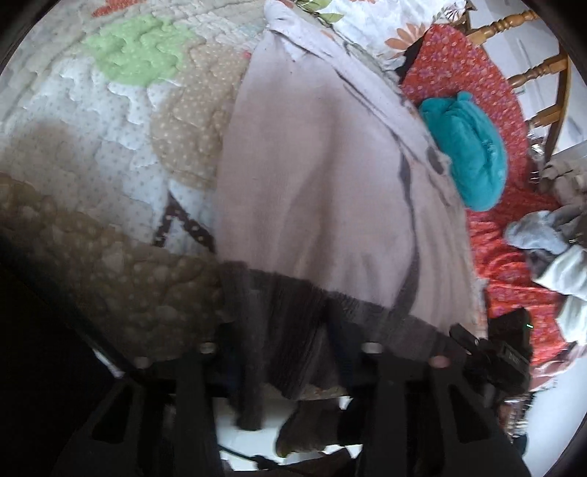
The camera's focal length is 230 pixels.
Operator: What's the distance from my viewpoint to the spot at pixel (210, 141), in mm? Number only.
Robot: 94
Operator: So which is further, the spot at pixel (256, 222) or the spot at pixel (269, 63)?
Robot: spot at pixel (269, 63)
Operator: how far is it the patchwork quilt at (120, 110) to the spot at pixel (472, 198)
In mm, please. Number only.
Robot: 785
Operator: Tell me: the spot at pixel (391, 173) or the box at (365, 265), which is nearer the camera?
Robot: Not visible.
